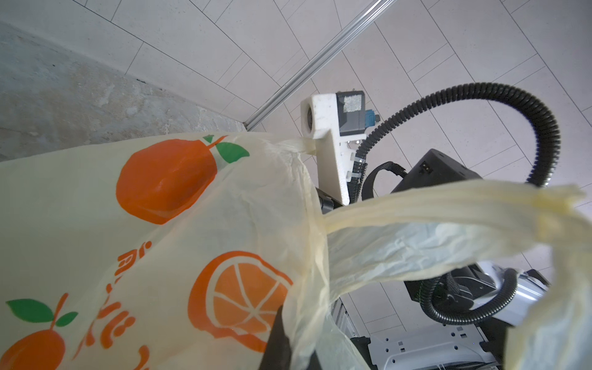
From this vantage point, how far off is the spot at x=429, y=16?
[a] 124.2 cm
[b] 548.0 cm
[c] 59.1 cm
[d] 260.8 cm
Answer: c
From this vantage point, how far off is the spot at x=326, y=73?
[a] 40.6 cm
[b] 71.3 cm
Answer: b
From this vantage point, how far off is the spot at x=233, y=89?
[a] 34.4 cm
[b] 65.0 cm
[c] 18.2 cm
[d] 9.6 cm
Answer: b
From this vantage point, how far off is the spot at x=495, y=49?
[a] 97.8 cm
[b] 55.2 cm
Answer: b
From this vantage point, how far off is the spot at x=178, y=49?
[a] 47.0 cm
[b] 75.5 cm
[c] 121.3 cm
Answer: a
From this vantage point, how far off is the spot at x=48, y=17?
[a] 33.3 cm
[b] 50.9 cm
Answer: a
